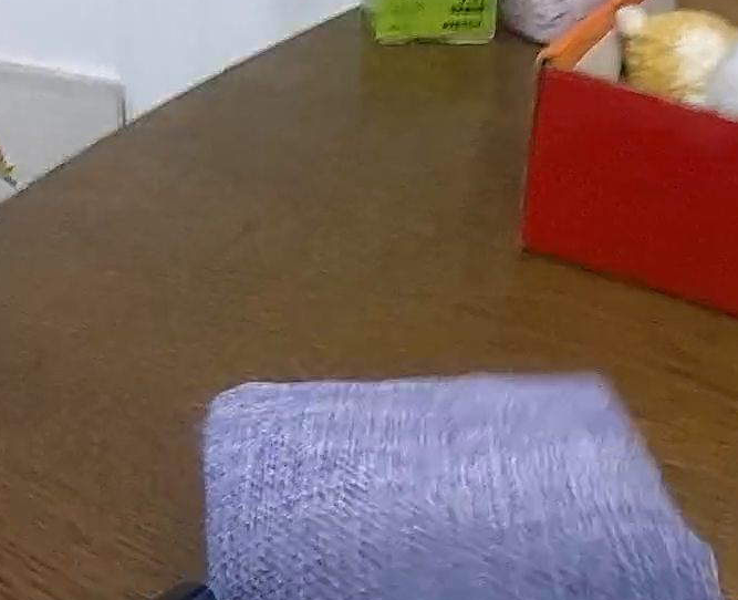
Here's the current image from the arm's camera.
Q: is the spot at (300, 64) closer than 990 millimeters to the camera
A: yep
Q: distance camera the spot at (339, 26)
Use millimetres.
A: approx. 509 millimeters
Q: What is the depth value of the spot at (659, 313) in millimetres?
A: approx. 265 millimeters
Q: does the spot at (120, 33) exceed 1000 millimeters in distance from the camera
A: nope
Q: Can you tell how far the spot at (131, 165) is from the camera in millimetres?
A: approx. 352 millimeters
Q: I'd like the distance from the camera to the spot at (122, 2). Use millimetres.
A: approx. 796 millimeters
